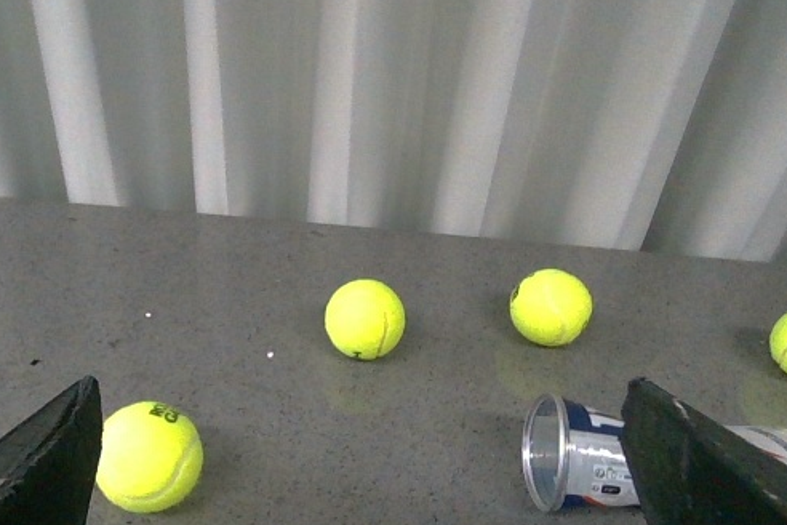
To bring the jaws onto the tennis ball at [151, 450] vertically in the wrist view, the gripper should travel 21 cm down.
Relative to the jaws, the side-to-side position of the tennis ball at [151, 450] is 10 cm to the left.
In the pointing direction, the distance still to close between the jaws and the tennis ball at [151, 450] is 20 cm.
